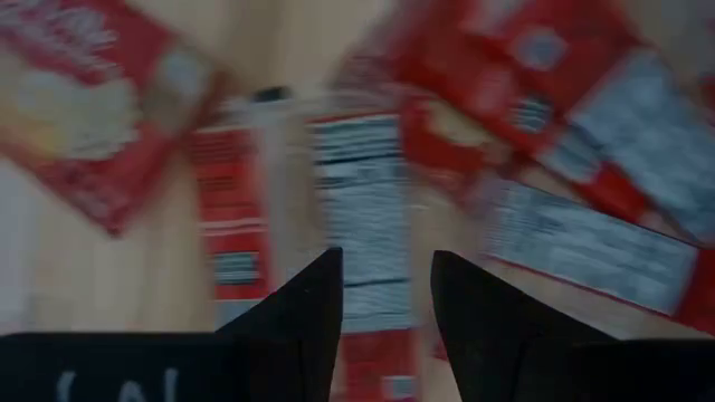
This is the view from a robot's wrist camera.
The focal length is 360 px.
The picture puts the red packet at (107, 84) at a depth of 166 mm.
The picture puts the nutrition label at (552, 236) at a depth of 176 mm.
The picture puts the barcode at (398, 383) at a depth of 188 mm.
